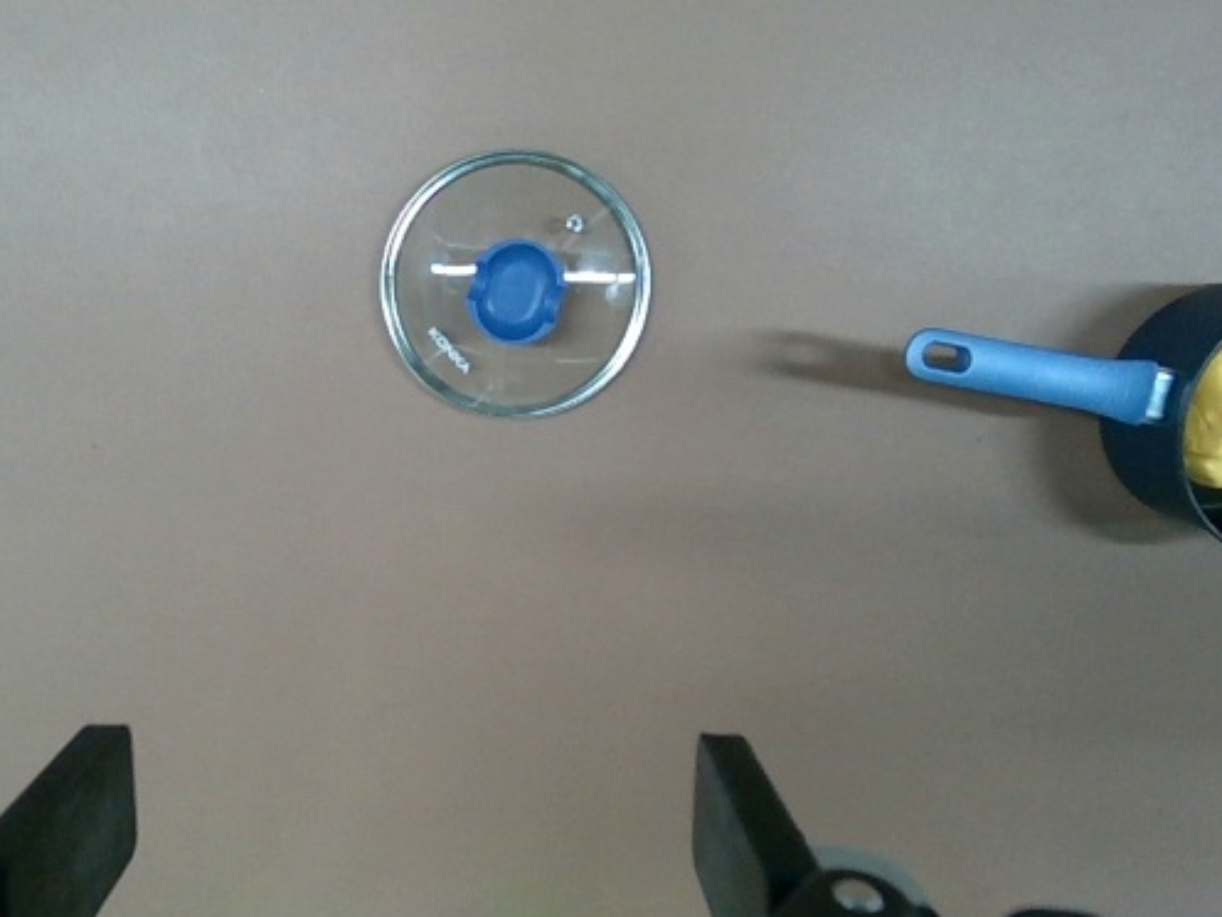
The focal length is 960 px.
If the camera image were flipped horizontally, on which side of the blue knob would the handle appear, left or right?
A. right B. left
B. left
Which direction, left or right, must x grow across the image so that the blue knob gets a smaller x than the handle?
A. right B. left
A. right
